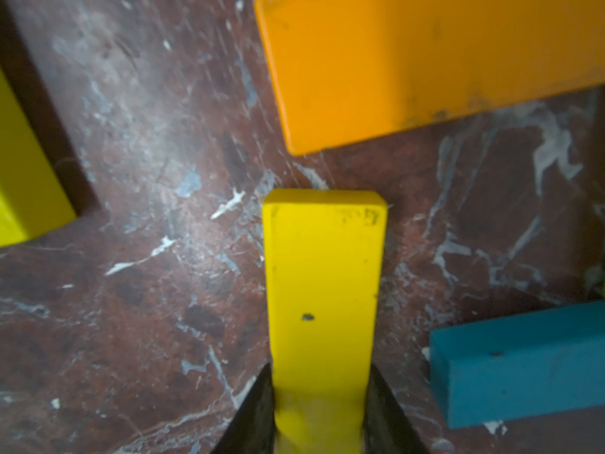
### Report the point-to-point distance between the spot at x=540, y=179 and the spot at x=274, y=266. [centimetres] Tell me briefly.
As the crow flies, the spot at x=540, y=179 to the spot at x=274, y=266 is 8.0 centimetres.

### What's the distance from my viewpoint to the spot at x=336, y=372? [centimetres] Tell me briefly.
Along the camera's viewing axis, the spot at x=336, y=372 is 7.8 centimetres out.

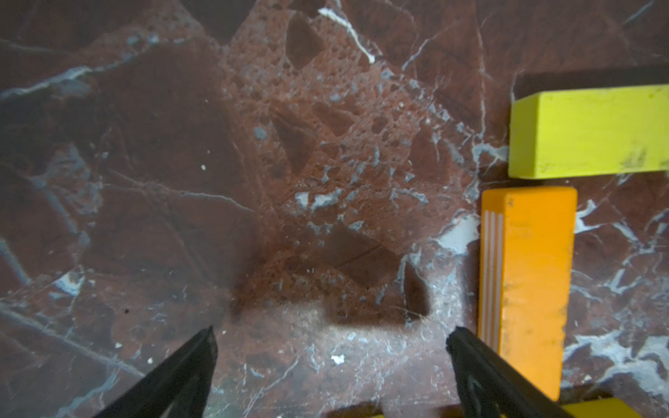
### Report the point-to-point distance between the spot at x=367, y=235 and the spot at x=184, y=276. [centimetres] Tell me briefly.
As the crow flies, the spot at x=367, y=235 to the spot at x=184, y=276 is 8.2 centimetres.

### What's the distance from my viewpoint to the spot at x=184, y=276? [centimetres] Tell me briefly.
Along the camera's viewing axis, the spot at x=184, y=276 is 10.3 centimetres out.

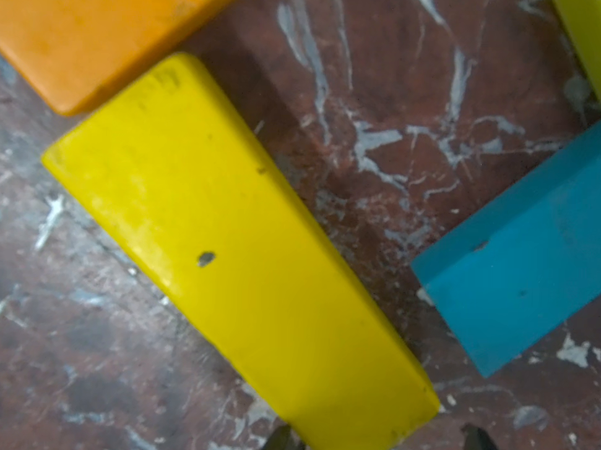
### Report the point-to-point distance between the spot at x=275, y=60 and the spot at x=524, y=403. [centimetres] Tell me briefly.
As the crow flies, the spot at x=275, y=60 to the spot at x=524, y=403 is 11.2 centimetres.

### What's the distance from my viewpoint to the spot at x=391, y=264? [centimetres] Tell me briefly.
Along the camera's viewing axis, the spot at x=391, y=264 is 10.2 centimetres out.

